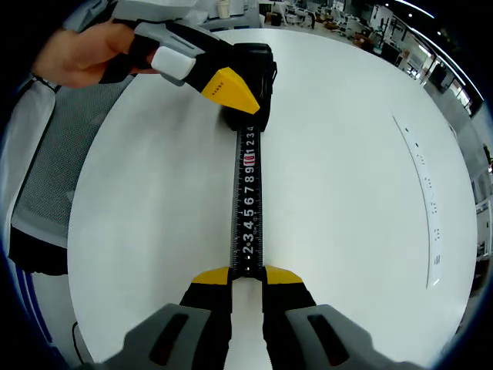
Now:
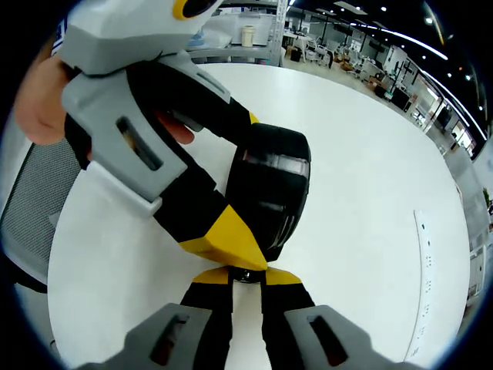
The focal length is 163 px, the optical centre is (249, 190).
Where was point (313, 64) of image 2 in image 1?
[295, 26]
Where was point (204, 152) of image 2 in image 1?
hidden
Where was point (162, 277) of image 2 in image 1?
[182, 164]
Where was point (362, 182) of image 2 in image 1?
[337, 91]
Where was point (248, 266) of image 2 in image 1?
[246, 102]
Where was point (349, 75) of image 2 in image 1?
[334, 33]
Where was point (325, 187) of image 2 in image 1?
[303, 93]
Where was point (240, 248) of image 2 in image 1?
[239, 84]
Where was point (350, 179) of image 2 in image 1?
[325, 89]
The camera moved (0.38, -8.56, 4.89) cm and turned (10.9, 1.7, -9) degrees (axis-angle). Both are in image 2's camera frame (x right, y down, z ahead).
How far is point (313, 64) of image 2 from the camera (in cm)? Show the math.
In image 1: (295, 26)
Lens distortion: too large to triangulate
Depth ≈ 290.9 cm
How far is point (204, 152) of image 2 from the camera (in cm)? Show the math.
In image 1: hidden, so can't triangulate
Depth ≈ 19.1 cm
